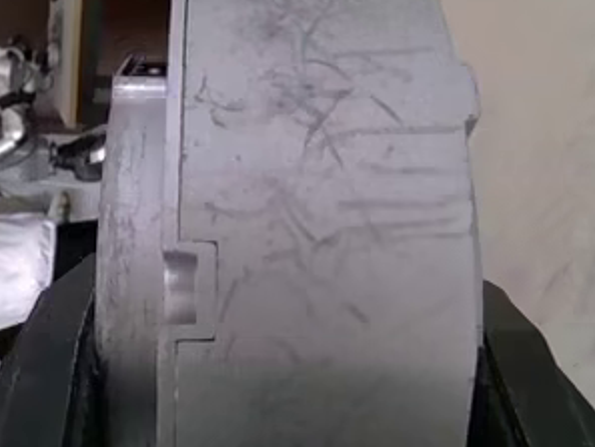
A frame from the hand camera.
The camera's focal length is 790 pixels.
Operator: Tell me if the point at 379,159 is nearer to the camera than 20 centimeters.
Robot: Yes.
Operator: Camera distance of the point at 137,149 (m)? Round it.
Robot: 0.08 meters.
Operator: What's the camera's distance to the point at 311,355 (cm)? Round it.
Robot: 7 centimeters.
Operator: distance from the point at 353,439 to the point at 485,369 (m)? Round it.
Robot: 0.02 meters.
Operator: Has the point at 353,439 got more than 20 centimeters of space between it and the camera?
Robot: No.
